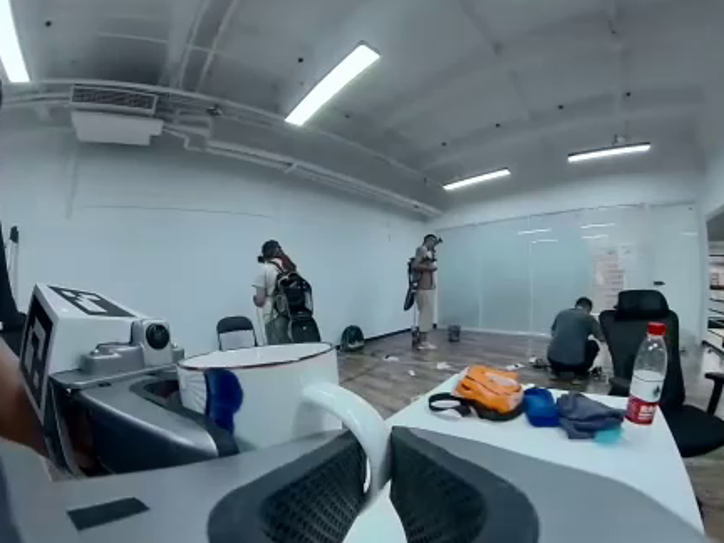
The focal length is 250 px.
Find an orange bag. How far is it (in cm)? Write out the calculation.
Location: (486, 389)
Endpoints: (475, 409), (482, 365)
Size in the image = sqrt((482 - 475)^2 + (409 - 365)^2) = 45 px
Physical size: about 10.7 cm
Distance from the camera = focal length * physical size / size in the image = 250 * 10.7 / 45 = 59.4 cm
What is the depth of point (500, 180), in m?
4.762
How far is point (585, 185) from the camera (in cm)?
362.9
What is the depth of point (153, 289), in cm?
238.6
